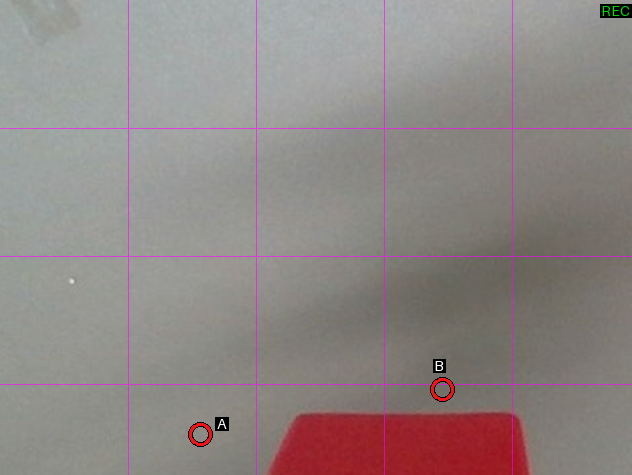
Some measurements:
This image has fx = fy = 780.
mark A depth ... 41 centimeters
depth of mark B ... 39 centimeters
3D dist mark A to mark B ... 13 centimeters
